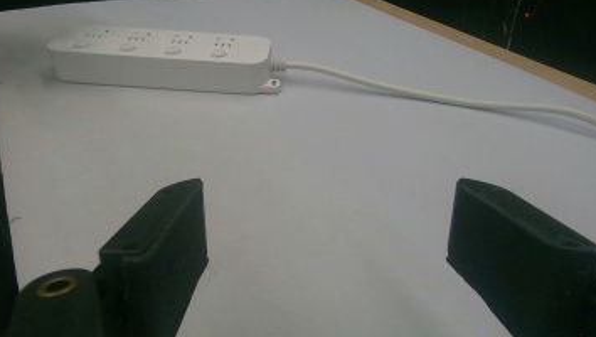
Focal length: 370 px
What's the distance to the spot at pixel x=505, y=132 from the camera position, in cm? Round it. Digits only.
33
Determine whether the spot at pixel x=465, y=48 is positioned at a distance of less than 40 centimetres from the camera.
no
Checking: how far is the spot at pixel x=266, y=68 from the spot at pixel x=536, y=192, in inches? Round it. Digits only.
9
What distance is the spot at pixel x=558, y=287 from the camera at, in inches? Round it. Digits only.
3
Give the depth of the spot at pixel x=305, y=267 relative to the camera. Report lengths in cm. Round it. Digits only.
20
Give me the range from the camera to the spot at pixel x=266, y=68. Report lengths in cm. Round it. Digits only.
34
